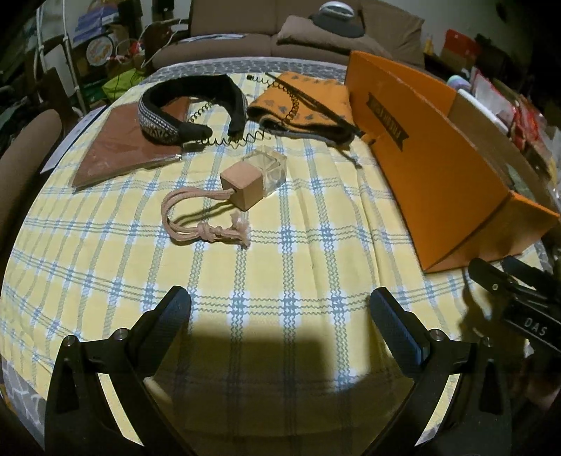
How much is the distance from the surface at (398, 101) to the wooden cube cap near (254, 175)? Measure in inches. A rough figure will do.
Around 6 in.
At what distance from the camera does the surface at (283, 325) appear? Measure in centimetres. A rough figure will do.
That's 11 cm.
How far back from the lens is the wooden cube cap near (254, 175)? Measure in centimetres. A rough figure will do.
It's 15 cm away.
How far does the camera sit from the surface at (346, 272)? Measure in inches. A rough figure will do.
5 in.
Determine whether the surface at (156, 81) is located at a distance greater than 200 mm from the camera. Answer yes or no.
Yes.
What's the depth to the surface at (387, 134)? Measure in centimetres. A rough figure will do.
That's 17 cm.
